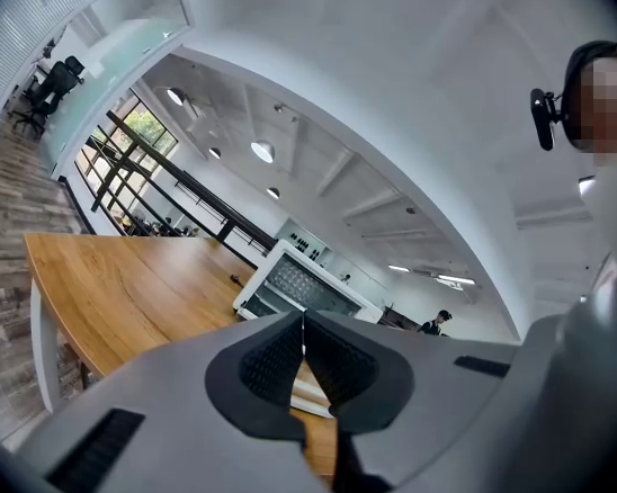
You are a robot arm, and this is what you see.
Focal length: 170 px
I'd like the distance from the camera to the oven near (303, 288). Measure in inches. Approximately 29 in.
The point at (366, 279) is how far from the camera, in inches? 253 in or so.
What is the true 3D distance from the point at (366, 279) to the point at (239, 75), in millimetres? Looks like 6757 mm.
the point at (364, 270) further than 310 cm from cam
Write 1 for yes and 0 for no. 1
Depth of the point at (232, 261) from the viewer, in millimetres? Close to 920 mm.
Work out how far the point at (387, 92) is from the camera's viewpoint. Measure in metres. Around 1.35 m.
